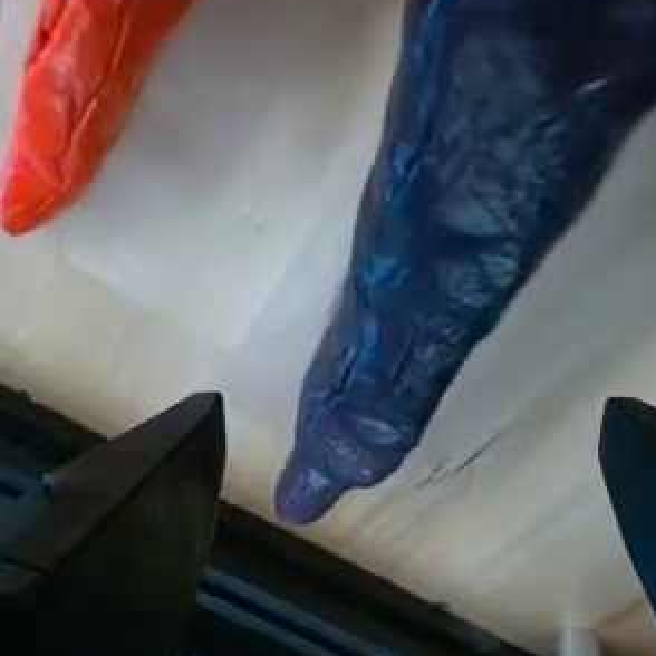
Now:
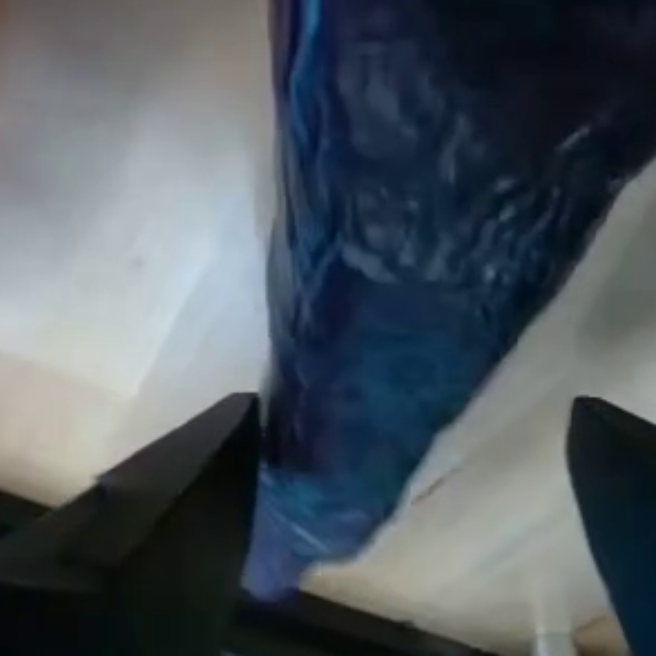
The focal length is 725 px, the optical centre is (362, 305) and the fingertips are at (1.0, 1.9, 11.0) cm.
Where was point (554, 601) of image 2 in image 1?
[579, 593]
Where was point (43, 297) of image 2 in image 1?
[175, 253]
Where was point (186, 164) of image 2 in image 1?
[304, 147]
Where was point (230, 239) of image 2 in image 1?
[333, 212]
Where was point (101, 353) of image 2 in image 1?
[213, 307]
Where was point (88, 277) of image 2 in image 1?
[215, 239]
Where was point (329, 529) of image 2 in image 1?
[369, 450]
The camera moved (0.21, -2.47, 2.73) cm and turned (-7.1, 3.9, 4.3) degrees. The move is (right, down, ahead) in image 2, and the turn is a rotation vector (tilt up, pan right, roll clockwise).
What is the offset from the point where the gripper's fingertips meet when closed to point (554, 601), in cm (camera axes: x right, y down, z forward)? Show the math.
In image 1: (579, 593)
Lens distortion: small
Corrected for the turn = (579, 593) rotated by (7.1, -3.9, -4.3) degrees = (535, 475)
Shift in y = 475 - 601 = -126 px
Pixels from centre = 475 - 305 = 170 px
Depth = (focal length · move down - pixels from centre · move ahead) / shift = (725 · (-2.47) - 170 · 2.73) / (-126) = (-1790.75 - 464.1) / (-126) = -2254.85 / (-126) = 17.9 cm
Right of the camera = (x - centre x) · depth / focal length = (554 - 362) · 17.9 / 725 = 4.7 cm
Down from the camera = (y - centre y) · depth / focal length = (601 - 305) · 17.9 / 725 = 7.3 cm
From the fingertips = (right, down, depth) - fingertips = (4.7, 7.3, 17.9) - (1.0, 1.9, 11.0) = (3.7, 5.4, 6.9) cm
Between the fingers? no
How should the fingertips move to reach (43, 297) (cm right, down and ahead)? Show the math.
In image 1: (175, 253)
Lens distortion: small
Corrected for the turn = (175, 253) rotated by (7.1, -3.9, -4.3) degrees = (111, 176)
Shift in y = 176 - 297 = -121 px
Pixels from centre = 176 - 305 = -129 px
Depth = (focal length · move down - pixels from centre · move ahead) / shift = (725 · (-2.47) - (-129) · 2.73) / (-121) = (-1790.75 - (-352.17)) / (-121) = -1438.58 / (-121) = 11.9 cm
Right of the camera = (x - centre x) · depth / focal length = (43 - 362) · 11.9 / 725 = -5.2 cm
Down from the camera = (y - centre y) · depth / focal length = (297 - 305) · 11.9 / 725 = -0.1 cm
From the fingertips = (right, down, depth) - fingertips = (-5.2, -0.1, 11.9) - (1.0, 1.9, 11.0) = (-6.2, -2.0, 0.9) cm
Between the fingers? no
